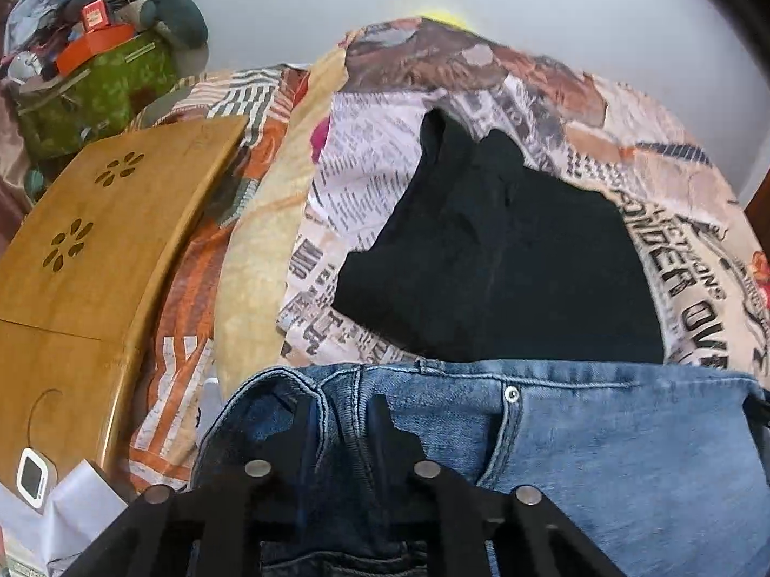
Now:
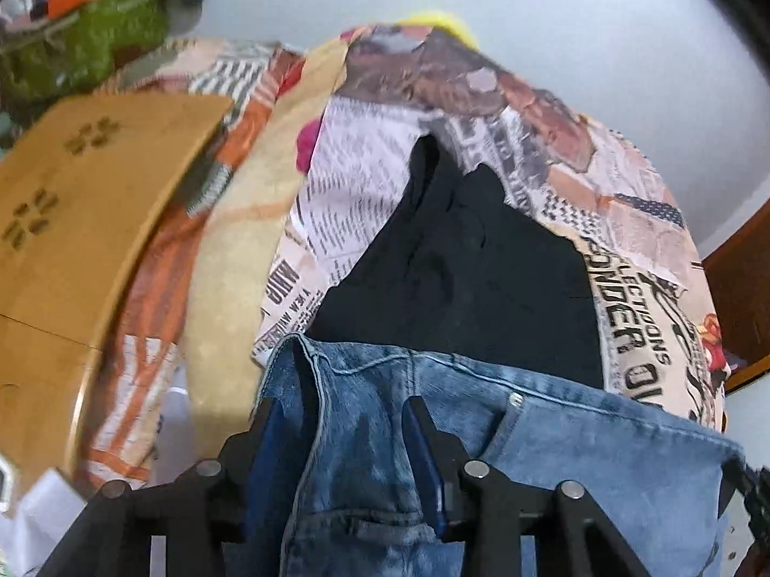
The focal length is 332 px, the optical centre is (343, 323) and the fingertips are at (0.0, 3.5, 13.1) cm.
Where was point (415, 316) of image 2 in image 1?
[446, 272]
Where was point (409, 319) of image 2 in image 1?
[440, 276]
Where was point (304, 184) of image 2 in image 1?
[318, 170]
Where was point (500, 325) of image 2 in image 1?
[539, 279]
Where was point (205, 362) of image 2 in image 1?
[231, 339]
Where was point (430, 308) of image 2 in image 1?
[461, 264]
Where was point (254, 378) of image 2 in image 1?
[278, 347]
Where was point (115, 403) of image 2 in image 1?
[155, 403]
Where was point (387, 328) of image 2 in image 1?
[416, 289]
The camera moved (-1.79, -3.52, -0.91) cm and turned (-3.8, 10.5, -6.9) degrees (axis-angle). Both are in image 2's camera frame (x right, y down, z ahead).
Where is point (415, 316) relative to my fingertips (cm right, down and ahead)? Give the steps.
Same point in image 1: (446, 272)
Lens distortion: small
With the camera's turn undone = (446, 272) rotated by (3.8, -10.5, 6.9) degrees = (390, 261)
Shift in y = 261 − 316 = -55 px
Pixels from centre = 261 − 323 = -62 px
Depth = (focal length × move down − pixels from centre × move ahead) / shift = (332 × (-3.52) − (-62) × (-0.91)) / (-55) = (-1168.64 − 56.42) / (-55) = -1225.06 / (-55) = 22.3 cm
Right of the camera = (x − centre x) × depth / focal length = (415 − 343) × 22.3 / 332 = 4.8 cm
Down from the camera = (y − centre y) × depth / focal length = (316 − 323) × 22.3 / 332 = -0.5 cm
From the fingertips = (right, down, depth) − fingertips = (4.8, -0.5, 22.3) − (0.0, 3.5, 13.1) = (4.8, -4.0, 9.2) cm
Between the fingers? no
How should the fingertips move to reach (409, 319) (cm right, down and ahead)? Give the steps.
Same point in image 1: (440, 276)
Lens distortion: small
With the camera's turn undone = (440, 276) rotated by (3.8, -10.5, 6.9) degrees = (383, 264)
Shift in y = 264 − 319 = -55 px
Pixels from centre = 264 − 323 = -59 px
Depth = (focal length × move down − pixels from centre × move ahead) / shift = (332 × (-3.52) − (-59) × (-0.91)) / (-55) = (-1168.64 − 53.69) / (-55) = -1222.33 / (-55) = 22.2 cm
Right of the camera = (x − centre x) × depth / focal length = (409 − 343) × 22.2 / 332 = 4.4 cm
Down from the camera = (y − centre y) × depth / focal length = (319 − 323) × 22.2 / 332 = -0.3 cm
From the fingertips = (right, down, depth) − fingertips = (4.4, -0.3, 22.2) − (0.0, 3.5, 13.1) = (4.4, -3.8, 9.1) cm
Between the fingers? no
